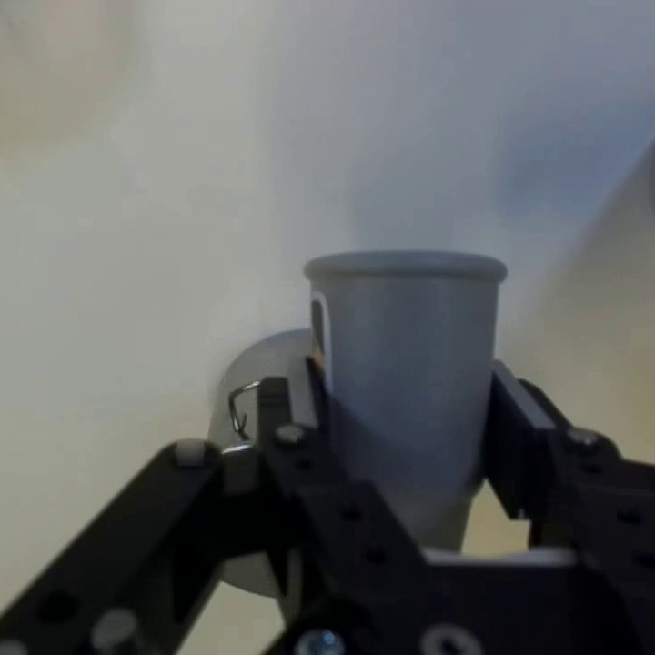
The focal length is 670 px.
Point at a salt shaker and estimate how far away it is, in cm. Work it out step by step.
Position in the image: (408, 328)
Edges: (326, 384), (487, 405)
Apparent size = √((487 − 326)² + (405 − 384)²) = 162 px
Physical size ≈ 3.7 cm
Depth = focal length × physical size ÷ apparent size = 670 × 3.7 ÷ 162 = 15.3 cm
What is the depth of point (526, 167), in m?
0.22
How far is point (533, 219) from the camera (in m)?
0.23
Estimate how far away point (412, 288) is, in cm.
14.0
